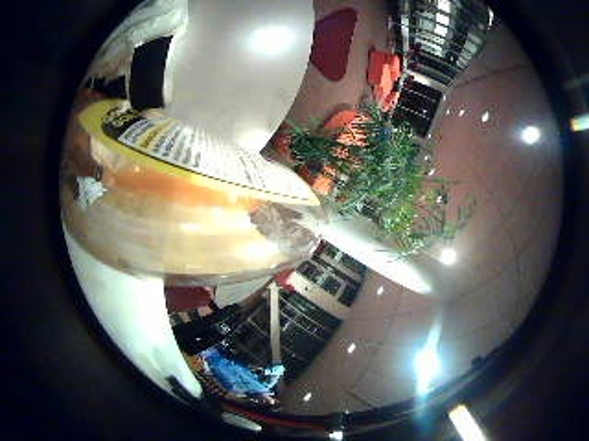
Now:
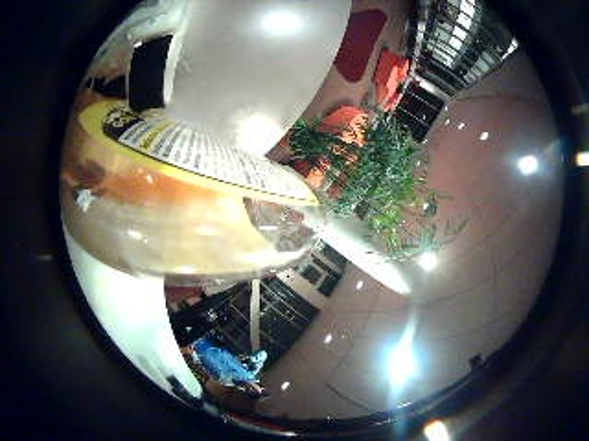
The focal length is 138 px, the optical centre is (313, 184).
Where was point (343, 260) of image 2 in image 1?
[362, 267]
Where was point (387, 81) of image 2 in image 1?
[380, 81]
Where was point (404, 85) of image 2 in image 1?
[399, 82]
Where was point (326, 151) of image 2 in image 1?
[325, 154]
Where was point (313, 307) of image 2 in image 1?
[335, 319]
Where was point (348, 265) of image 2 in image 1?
[367, 272]
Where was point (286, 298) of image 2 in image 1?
[307, 312]
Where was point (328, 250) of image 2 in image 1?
[346, 260]
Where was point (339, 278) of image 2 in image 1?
[359, 286]
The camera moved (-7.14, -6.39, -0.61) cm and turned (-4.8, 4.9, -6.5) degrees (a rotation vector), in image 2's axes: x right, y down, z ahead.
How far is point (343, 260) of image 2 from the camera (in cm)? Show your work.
In image 1: (362, 267)
Lens distortion: too large to triangulate
Depth ≈ 391.4 cm
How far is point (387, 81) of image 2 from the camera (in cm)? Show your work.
In image 1: (380, 81)
Lens distortion: too large to triangulate
Depth ≈ 240.3 cm
